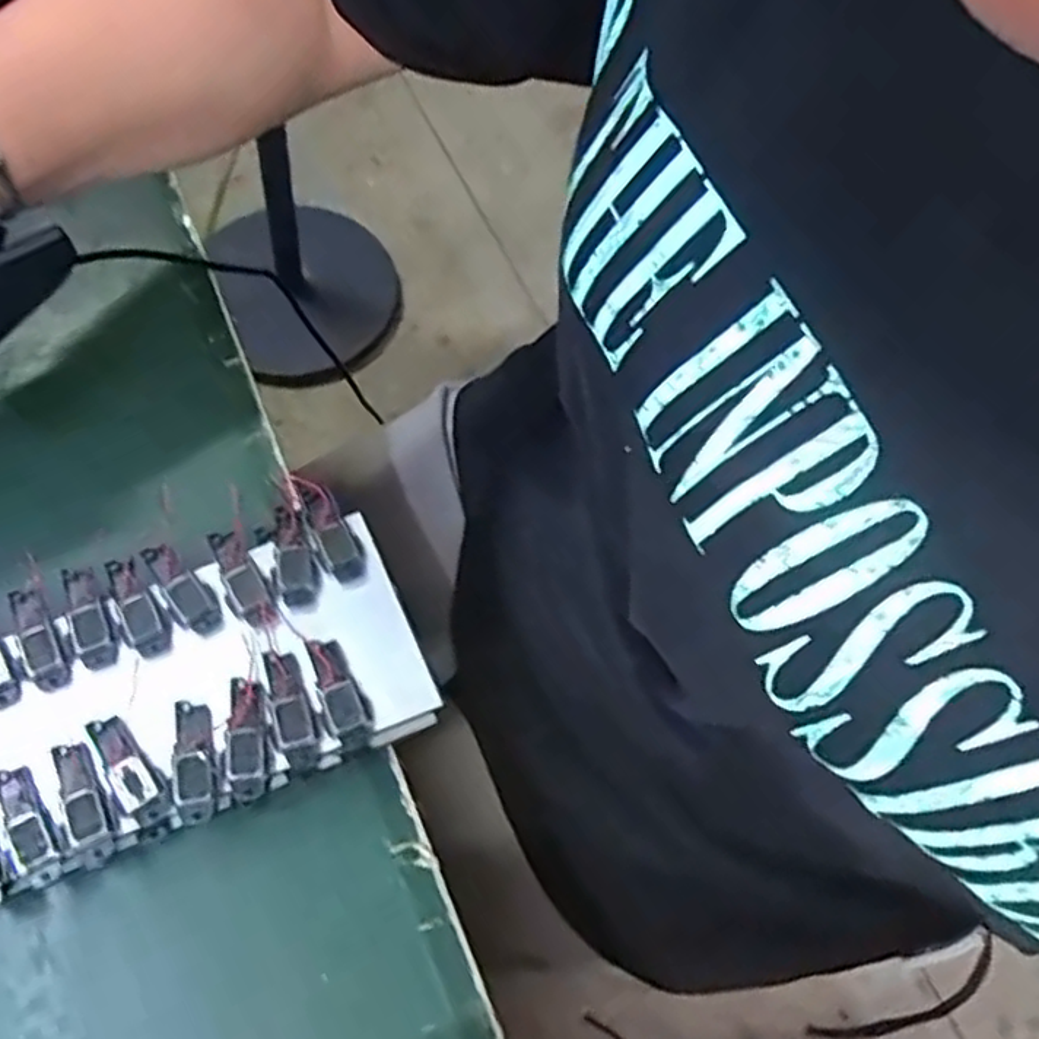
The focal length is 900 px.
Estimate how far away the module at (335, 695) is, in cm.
31.0
